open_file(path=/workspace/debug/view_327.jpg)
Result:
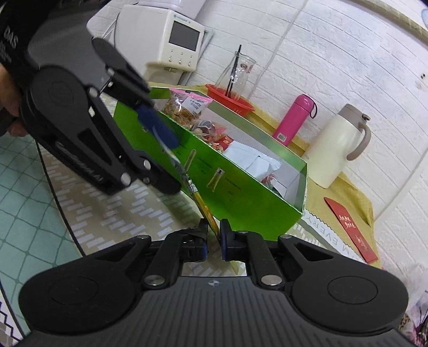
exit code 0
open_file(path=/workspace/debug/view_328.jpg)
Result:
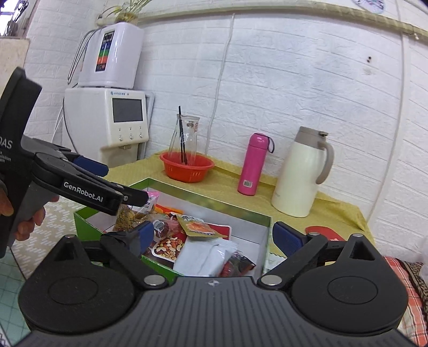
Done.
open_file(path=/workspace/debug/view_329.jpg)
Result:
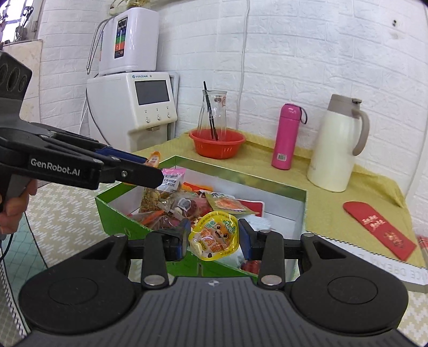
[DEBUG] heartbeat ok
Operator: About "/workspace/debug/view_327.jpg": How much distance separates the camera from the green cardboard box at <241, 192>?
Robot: Approx. 19.9 cm.
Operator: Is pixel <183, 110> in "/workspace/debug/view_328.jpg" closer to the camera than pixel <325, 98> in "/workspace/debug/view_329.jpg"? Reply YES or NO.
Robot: NO.
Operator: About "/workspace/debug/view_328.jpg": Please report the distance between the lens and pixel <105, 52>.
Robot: Approx. 60.4 cm.
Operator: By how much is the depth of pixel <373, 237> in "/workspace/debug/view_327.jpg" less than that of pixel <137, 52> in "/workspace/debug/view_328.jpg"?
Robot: 23.8 cm.
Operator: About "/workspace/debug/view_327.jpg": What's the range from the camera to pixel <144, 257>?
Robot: Approx. 7.6 cm.
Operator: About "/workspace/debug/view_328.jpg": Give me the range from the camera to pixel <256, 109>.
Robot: Approx. 65.4 cm.
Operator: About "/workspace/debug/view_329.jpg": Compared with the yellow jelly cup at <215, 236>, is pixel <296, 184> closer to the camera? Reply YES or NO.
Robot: NO.
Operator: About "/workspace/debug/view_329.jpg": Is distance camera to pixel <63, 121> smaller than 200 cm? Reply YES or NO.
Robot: YES.
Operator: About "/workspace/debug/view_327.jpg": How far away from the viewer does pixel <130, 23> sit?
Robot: Approx. 63.1 cm.
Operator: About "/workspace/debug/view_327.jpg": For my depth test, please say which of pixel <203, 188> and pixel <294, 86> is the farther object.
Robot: Pixel <294, 86>.
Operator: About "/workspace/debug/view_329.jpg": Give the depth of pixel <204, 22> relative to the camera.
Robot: Approx. 62.7 cm.
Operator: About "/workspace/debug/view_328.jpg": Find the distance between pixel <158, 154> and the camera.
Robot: Approx. 82.4 cm.
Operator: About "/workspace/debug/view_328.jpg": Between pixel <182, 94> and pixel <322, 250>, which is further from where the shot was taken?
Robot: Pixel <182, 94>.
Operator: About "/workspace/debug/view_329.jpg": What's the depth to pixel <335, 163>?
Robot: Approx. 45.4 cm.
